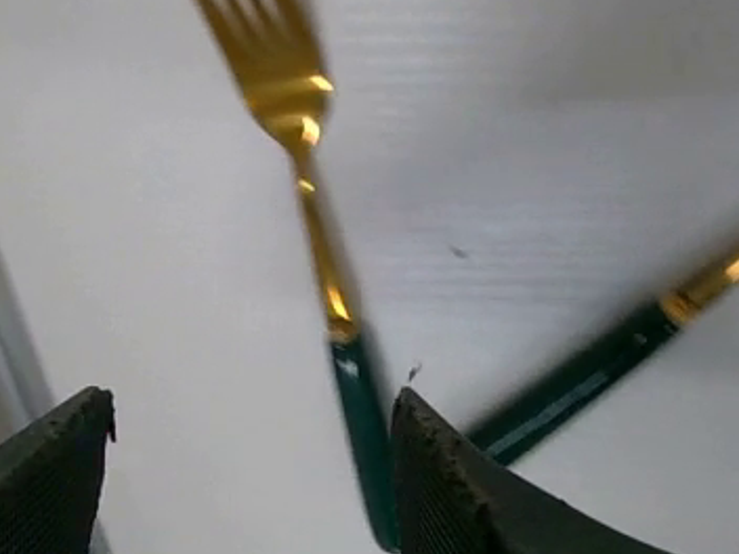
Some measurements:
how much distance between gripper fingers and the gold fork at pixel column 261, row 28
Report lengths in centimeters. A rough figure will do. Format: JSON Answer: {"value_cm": 9}
